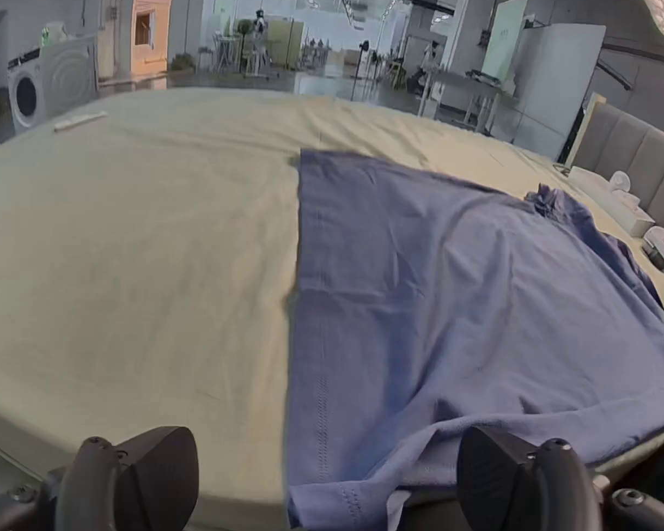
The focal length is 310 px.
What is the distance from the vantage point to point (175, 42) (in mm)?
4958

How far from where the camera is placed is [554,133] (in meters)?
2.355

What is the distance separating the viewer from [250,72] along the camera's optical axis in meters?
4.857

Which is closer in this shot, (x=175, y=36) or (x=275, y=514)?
(x=275, y=514)

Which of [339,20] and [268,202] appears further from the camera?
[339,20]

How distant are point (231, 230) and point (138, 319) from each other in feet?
0.395

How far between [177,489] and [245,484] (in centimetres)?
5.6

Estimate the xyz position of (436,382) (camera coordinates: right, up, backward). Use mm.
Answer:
(62, -68, -168)

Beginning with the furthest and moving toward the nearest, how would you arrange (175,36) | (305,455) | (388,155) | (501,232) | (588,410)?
1. (175,36)
2. (388,155)
3. (501,232)
4. (588,410)
5. (305,455)

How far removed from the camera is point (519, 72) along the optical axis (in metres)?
3.049

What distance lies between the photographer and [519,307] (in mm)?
247

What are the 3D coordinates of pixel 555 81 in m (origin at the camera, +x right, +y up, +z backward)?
(2.270, 1.944, -2.279)

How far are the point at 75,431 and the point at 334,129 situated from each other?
0.623m

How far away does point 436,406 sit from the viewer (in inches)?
6.10

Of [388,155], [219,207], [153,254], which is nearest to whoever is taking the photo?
[153,254]

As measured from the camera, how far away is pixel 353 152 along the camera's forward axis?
0.467 meters

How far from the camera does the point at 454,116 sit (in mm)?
4581

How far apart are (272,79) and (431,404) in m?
5.683

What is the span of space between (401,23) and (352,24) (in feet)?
3.403

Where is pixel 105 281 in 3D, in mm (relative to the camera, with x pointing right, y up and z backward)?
(-175, -9, -198)

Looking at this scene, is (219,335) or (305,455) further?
(219,335)

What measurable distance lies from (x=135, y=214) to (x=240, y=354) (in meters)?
0.206

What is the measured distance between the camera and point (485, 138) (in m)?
0.984
